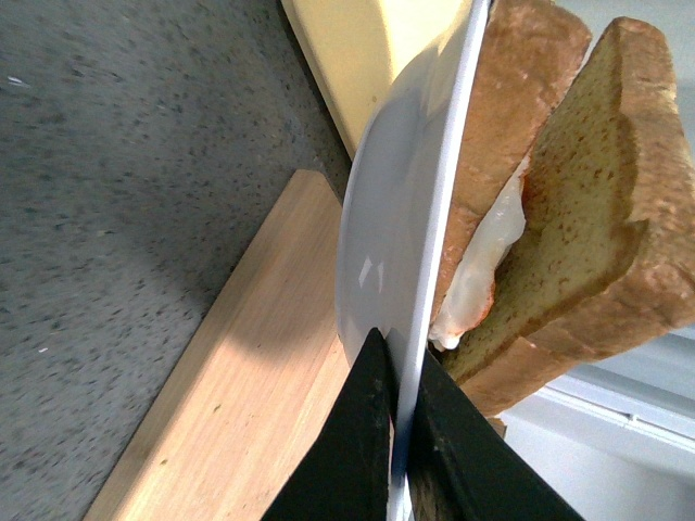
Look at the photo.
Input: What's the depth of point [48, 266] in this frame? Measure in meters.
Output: 0.129 meters
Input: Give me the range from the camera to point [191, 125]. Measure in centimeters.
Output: 16.3 centimeters
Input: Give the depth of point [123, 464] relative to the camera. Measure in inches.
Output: 6.5 inches
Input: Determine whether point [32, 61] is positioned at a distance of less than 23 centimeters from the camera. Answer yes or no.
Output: yes
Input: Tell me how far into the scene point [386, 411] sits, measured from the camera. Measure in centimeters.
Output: 7.3 centimeters
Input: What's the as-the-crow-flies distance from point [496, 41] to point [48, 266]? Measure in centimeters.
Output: 13.5 centimeters
